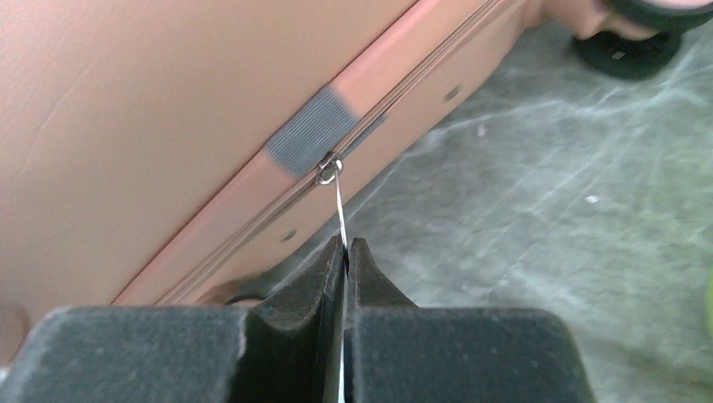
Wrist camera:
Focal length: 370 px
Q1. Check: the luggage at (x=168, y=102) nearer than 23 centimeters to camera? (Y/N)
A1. Y

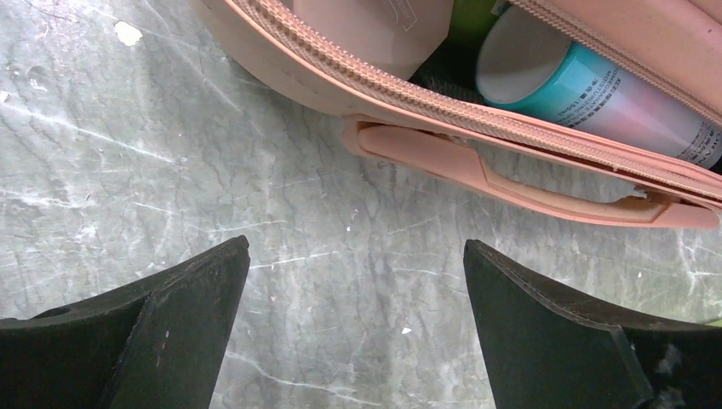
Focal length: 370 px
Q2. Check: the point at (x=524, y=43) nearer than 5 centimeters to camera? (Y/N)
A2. N

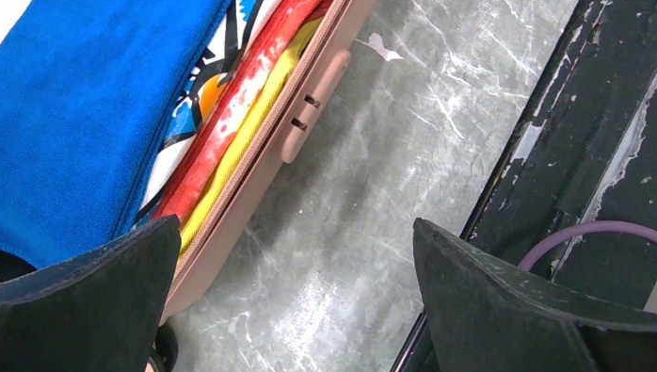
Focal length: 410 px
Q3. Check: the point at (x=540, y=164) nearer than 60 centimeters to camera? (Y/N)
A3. Y

